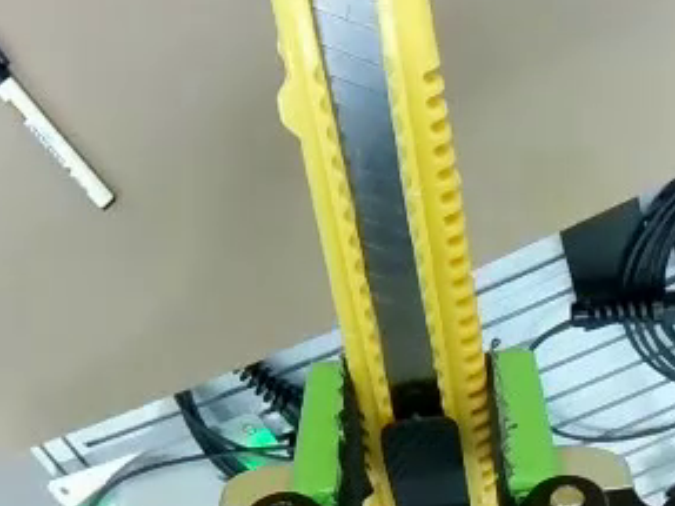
If you stretched a string from the surface at <619, 438> straight to the surface at <64, 380>, how long would it be?
(A) 21 cm
(B) 43 cm
(C) 90 cm
(D) 187 cm

B

Tell me the distance from the camera to the surface at <255, 220>.
(A) 70 cm
(B) 45 cm

B

the surface at <64, 380> or the surface at <462, 278> nearer to camera
(A) the surface at <462, 278>
(B) the surface at <64, 380>

A

How far into the scene is the surface at <666, 81>, counting from the camera?
(A) 114 cm
(B) 67 cm
(C) 39 cm
(D) 23 cm

C

